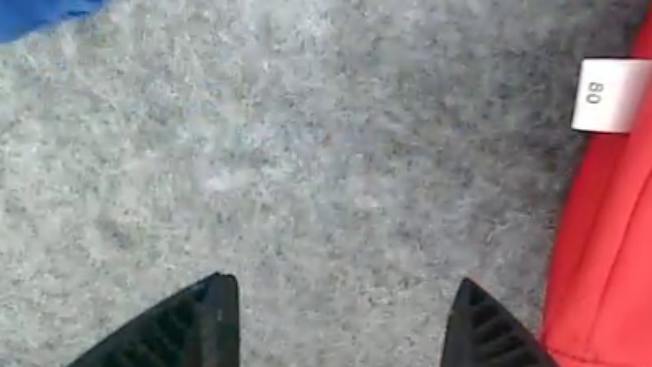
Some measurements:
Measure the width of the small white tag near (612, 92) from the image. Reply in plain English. 0.5in
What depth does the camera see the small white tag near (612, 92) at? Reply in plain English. Looks like 5.7in.
